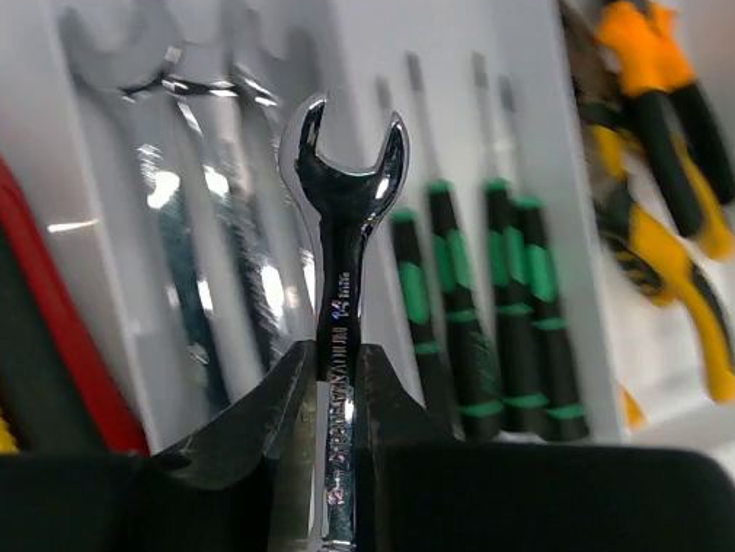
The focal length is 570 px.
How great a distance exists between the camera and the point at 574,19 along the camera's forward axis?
0.227 m

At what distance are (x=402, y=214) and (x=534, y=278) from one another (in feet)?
0.191

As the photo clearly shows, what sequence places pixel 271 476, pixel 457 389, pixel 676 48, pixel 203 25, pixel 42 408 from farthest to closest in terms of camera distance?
pixel 676 48
pixel 457 389
pixel 203 25
pixel 42 408
pixel 271 476

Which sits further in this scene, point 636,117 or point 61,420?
point 636,117

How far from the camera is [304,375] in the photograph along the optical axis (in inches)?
4.69

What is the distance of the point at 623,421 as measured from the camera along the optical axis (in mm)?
218

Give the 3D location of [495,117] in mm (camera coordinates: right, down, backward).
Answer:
(50, -62, -225)

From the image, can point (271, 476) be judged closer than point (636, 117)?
Yes

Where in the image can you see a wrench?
(344, 225)

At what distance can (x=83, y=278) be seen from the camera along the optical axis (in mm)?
175

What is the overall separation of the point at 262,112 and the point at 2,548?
7.02 inches

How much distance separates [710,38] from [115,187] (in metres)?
0.257

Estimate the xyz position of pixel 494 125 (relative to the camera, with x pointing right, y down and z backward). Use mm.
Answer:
(49, -58, -224)

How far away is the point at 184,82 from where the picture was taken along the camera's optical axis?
18.4cm

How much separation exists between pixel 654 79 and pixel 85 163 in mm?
211

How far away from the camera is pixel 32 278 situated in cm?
14.5

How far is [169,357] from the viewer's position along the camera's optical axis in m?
0.181

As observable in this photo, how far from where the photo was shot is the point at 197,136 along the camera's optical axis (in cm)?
18.6
